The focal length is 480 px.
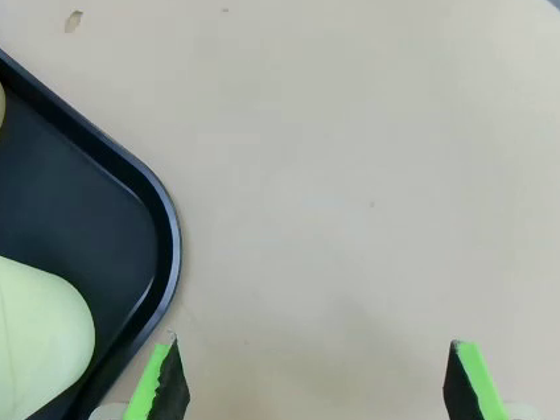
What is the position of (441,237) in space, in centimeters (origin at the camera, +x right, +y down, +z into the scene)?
(9.1, 1.5, 25.9)

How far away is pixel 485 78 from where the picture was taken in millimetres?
280

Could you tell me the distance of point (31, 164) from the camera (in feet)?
0.807

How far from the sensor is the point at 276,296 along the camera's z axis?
0.247 meters

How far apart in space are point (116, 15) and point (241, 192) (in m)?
0.138

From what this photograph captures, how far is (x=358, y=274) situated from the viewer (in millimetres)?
252

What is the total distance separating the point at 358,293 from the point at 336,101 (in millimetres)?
109

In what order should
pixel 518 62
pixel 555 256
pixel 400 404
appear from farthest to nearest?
pixel 518 62, pixel 555 256, pixel 400 404

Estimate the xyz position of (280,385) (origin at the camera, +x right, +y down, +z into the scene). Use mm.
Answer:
(0, 91, 239)

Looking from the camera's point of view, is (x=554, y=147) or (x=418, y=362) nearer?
(x=418, y=362)

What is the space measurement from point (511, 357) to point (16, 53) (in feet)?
1.163

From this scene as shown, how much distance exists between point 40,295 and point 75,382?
78mm

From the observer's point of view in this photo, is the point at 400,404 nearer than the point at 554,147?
Yes

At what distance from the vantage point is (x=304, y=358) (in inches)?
9.53

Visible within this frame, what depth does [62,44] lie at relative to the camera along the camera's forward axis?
0.264m

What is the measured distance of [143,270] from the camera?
240 mm

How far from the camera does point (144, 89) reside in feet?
0.859

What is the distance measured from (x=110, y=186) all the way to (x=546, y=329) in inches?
10.46

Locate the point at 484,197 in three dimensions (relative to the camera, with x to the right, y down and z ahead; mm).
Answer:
(120, -8, 265)

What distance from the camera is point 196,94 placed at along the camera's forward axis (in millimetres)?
263

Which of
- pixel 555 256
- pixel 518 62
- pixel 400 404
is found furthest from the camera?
pixel 518 62

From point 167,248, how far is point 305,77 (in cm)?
12.4

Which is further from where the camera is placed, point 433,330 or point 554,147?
point 554,147
